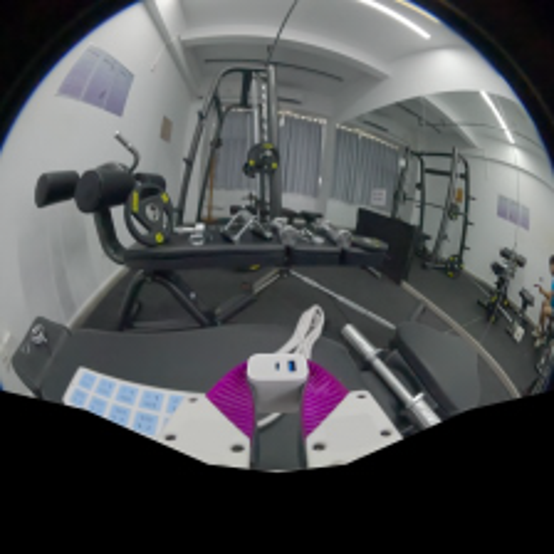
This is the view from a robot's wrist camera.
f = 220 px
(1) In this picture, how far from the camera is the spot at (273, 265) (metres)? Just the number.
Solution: 0.84
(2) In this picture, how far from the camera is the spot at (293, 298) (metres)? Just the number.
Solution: 1.68
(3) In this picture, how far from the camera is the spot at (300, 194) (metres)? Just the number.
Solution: 4.47
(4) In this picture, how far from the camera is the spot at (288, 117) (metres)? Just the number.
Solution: 3.65
